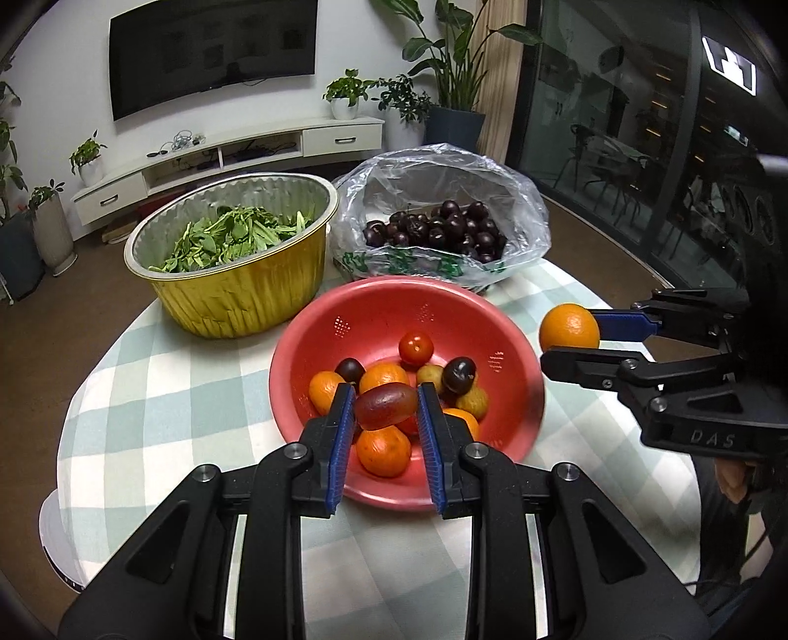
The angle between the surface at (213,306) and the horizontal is 78°.
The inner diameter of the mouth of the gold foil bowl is 23 centimetres.
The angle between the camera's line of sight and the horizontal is 45°.
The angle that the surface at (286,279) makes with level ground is 82°.
